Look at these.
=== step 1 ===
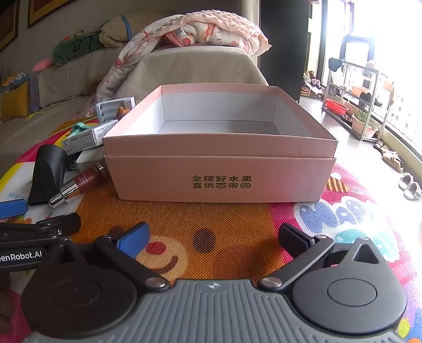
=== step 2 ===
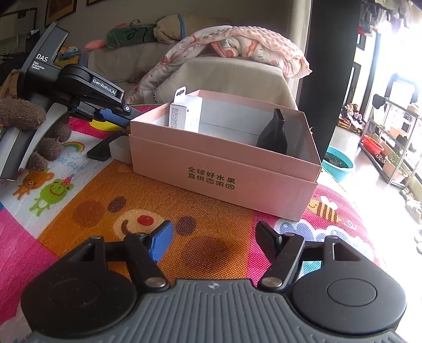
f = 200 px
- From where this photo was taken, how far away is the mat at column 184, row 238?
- approx. 6.4 in
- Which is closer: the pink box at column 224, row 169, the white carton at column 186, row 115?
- the pink box
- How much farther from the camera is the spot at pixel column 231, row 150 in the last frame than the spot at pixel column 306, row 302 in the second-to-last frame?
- 5.1 in
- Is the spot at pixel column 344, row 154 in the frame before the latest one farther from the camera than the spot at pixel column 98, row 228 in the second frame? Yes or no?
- yes
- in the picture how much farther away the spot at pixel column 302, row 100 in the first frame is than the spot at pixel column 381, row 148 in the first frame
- approx. 42.8 in
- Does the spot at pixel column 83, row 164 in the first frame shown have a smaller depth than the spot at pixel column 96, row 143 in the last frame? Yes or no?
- yes
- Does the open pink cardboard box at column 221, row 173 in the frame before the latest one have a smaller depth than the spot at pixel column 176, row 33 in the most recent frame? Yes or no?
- yes
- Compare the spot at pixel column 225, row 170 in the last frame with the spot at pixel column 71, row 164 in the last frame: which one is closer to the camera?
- the spot at pixel column 225, row 170 in the last frame
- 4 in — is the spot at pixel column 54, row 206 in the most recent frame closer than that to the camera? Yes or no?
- no
